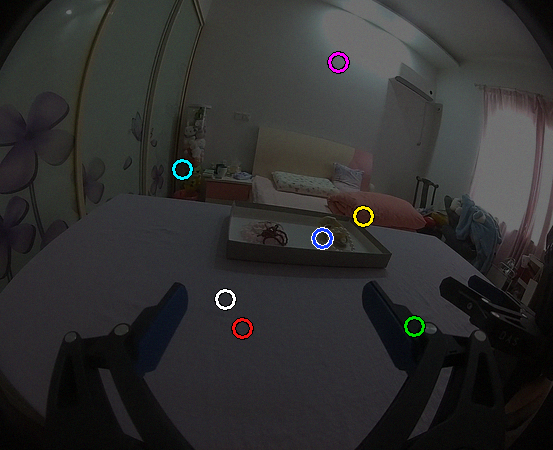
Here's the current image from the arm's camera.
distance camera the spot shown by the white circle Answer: About 258 mm
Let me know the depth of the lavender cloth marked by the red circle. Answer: About 221 mm
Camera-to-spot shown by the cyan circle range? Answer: About 2030 mm
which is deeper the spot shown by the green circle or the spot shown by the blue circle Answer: The spot shown by the blue circle
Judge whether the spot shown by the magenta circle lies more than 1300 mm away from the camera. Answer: Yes
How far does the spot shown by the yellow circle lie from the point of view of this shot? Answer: About 1341 mm
